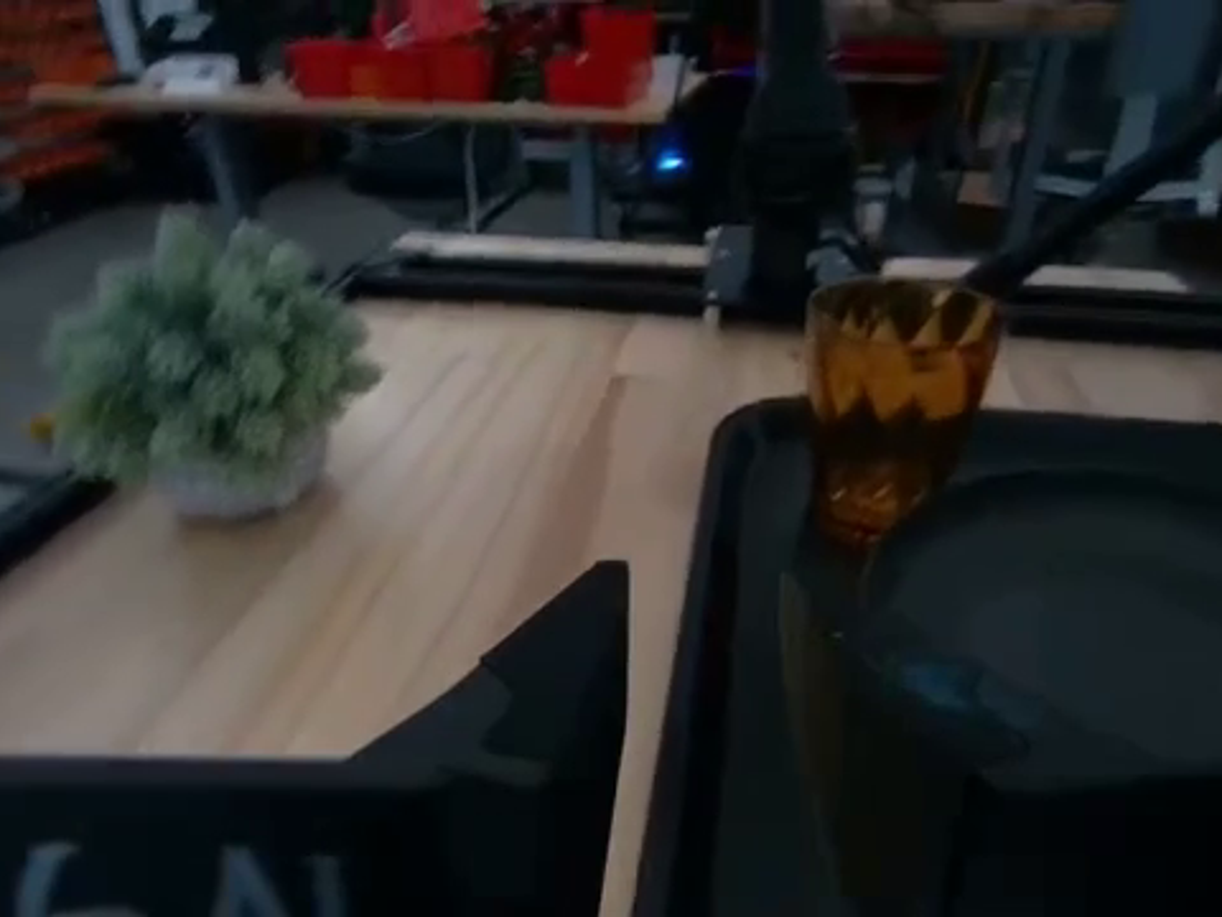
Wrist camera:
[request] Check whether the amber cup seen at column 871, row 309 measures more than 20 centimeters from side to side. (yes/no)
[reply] No
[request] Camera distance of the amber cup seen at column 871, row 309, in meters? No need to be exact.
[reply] 0.40 meters
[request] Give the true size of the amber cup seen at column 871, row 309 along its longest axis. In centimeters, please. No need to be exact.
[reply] 12 centimeters
